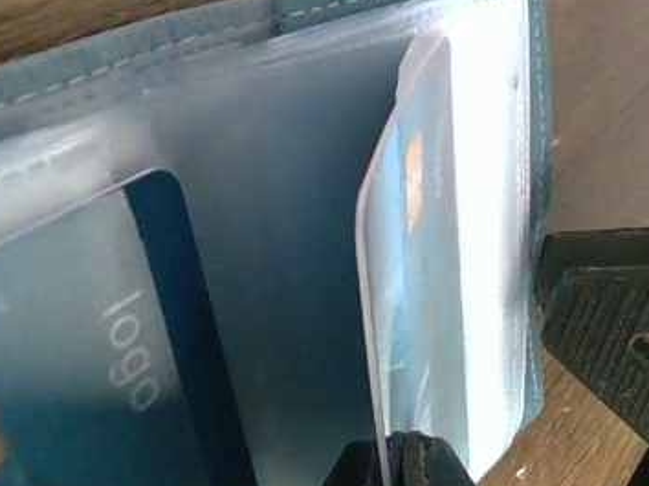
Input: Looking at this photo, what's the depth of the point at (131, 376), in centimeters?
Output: Around 7.8 cm.
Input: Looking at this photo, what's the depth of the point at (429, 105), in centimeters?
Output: Around 10.6 cm.
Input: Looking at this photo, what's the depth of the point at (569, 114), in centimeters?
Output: Around 15.3 cm.
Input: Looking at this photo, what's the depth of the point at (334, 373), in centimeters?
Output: Around 10.3 cm.
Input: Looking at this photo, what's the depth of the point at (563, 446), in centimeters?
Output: Around 19.0 cm.
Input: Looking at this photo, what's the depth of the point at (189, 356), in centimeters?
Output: Around 8.4 cm.
